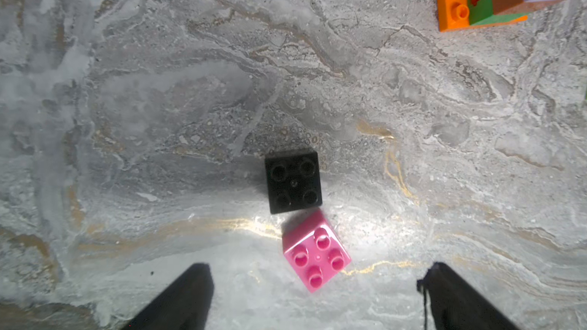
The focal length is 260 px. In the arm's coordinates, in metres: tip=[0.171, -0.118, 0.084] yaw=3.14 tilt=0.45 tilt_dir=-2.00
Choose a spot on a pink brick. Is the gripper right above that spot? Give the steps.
Pink brick: at (316, 251)
Where the gripper would land: (300, 216)
Gap right in the picture ≈ 0.010 m
Gap up in the picture ≈ -0.023 m
Picture right, in the arm's axes = (cos(yaw), sin(yaw)) = (cos(3.14), sin(3.14)) = (-1.000, 0.002)
Picture up, in the arm's axes = (-sin(yaw), cos(yaw)) = (-0.002, -1.000)
Move = gap right × picture right + gap up × picture up = 0.010 × (-1.000, 0.002) + (-0.023) × (-0.002, -1.000) = (-0.010, 0.023) m
Target = tip + move = (0.171, -0.118) + (-0.010, 0.023) = (0.161, -0.095) m
Length of the move = √((-0.010)² + 0.023²) = 0.025 m
Lined up (within 0.02 m)? 0.025 ≥ 0.02, so no
